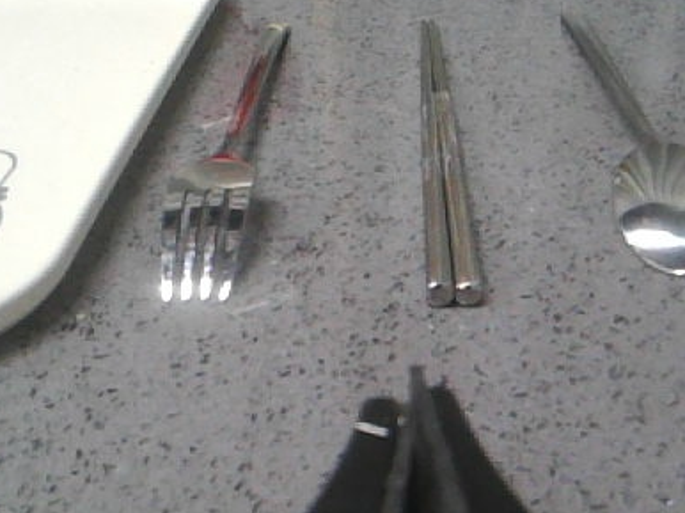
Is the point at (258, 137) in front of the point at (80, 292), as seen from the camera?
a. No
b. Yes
a
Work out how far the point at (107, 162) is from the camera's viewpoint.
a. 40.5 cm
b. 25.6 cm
b
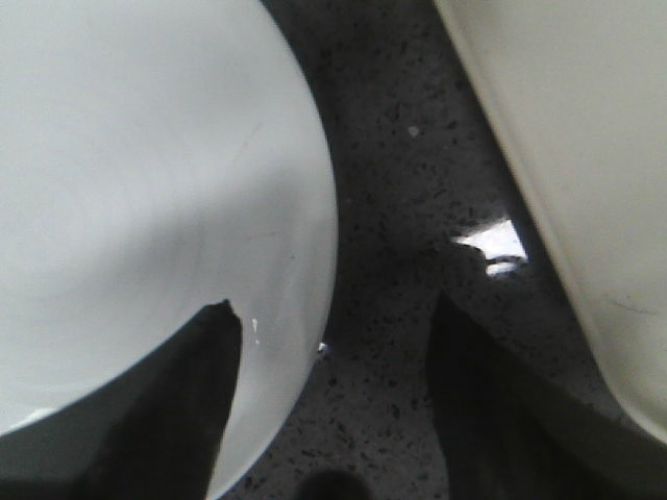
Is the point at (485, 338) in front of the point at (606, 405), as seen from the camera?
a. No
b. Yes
b
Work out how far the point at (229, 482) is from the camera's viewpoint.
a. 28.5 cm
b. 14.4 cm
b
